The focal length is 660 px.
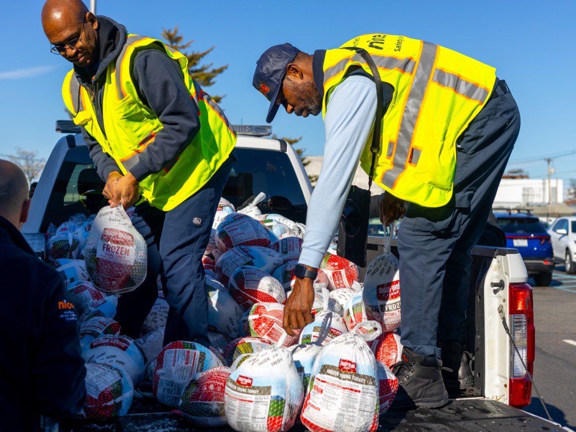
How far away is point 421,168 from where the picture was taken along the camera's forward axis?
2683 mm

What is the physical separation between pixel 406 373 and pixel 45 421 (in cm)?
149

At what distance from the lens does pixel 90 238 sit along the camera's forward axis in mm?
3227

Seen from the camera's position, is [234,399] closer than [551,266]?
Yes

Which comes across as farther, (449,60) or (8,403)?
(449,60)

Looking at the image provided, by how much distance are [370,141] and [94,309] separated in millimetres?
1878

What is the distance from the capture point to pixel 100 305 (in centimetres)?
370

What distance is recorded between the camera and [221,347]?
3400 mm

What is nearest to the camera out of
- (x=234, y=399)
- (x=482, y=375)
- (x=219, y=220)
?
(x=234, y=399)

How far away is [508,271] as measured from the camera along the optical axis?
286 centimetres

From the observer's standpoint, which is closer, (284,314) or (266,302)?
(284,314)

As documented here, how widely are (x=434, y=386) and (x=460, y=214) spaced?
0.74 m

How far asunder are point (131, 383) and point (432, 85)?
1.72 m

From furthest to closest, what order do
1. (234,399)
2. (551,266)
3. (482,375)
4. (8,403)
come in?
(551,266), (482,375), (234,399), (8,403)

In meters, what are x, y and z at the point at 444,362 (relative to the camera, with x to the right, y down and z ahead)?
(0.73, 0.68, 3.10)

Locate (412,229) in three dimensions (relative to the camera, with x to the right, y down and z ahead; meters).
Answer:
(0.54, 0.06, 2.88)

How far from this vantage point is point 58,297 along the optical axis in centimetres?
175

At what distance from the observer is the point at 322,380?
2439 mm

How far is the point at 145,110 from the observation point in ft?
10.4

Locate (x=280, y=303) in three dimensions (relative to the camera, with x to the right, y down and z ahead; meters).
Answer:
(-0.04, 0.50, 3.76)

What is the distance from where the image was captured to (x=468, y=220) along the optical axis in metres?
2.88

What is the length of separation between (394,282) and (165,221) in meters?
1.18

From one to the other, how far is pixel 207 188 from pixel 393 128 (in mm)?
1022
